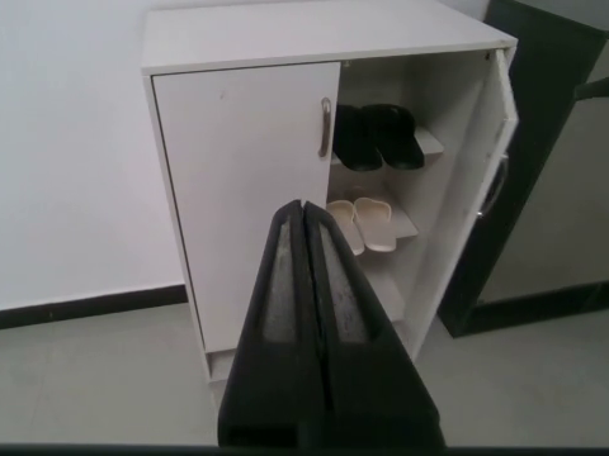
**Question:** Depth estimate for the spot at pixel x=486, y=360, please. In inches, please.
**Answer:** 43.3

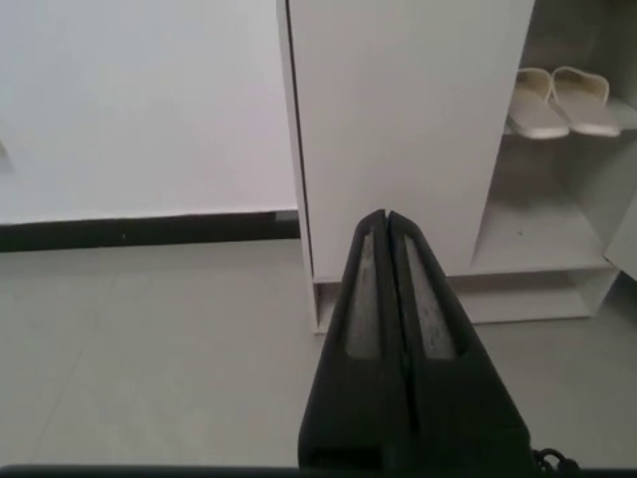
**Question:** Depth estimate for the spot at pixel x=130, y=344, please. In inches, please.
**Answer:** 30.4

